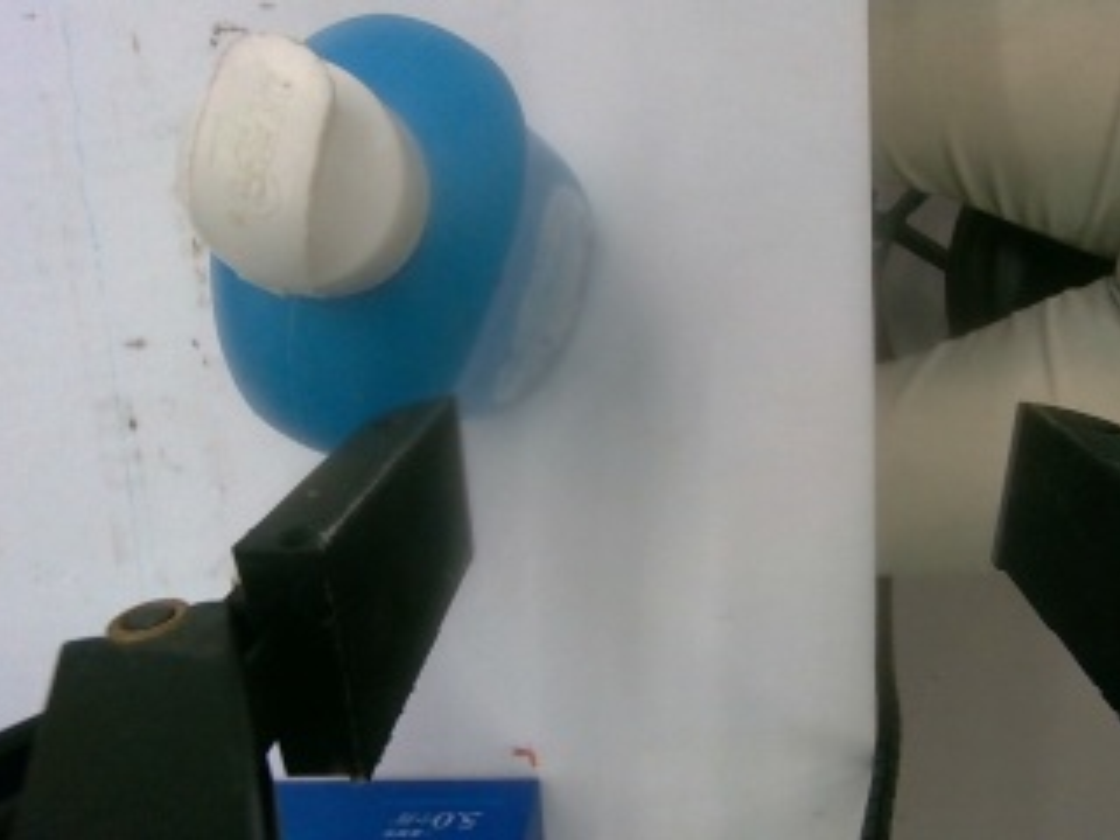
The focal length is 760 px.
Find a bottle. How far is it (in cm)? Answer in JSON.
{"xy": [386, 204], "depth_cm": 11.5}
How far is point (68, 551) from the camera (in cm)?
30.3
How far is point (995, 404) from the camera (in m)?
0.426
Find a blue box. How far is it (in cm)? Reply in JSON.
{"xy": [365, 806], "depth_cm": 29.7}
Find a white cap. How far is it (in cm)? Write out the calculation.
Location: (306, 190)
Edge pixels: (218, 253), (372, 100)
Size in the image = sqrt((372 - 218)^2 + (253 - 100)^2) = 217 px
Actual size ≈ 3.1 cm
Depth = focal length * actual size / size in the image = 760 * 3.1 / 217 = 10.9 cm
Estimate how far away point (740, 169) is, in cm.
28.8
